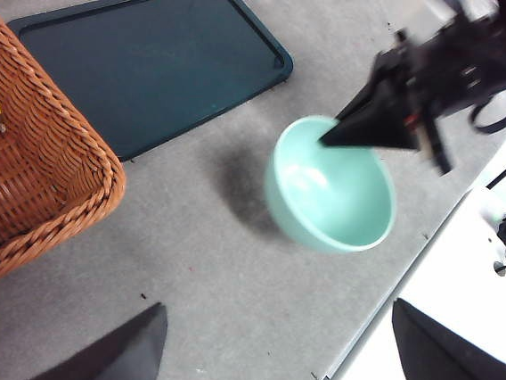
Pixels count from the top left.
Along the gripper's pointing direction, how far is the fingertip plane from the bowl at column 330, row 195?
[1] 0.145 m
[2] 0.535 m
[3] 0.279 m
[4] 0.076 m
=> [3] 0.279 m
From this vantage point, how far off is the wicker basket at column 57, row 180?
[1] 1.034 m
[2] 0.172 m
[3] 0.312 m
[4] 0.568 m
=> [3] 0.312 m
Checking alignment with the bowl: does the arm go left or right?
[1] left
[2] right
=> [2] right
The wicker basket sideways from the fingers: how far?
[1] 0.173 m right
[2] 0.173 m left
=> [2] 0.173 m left
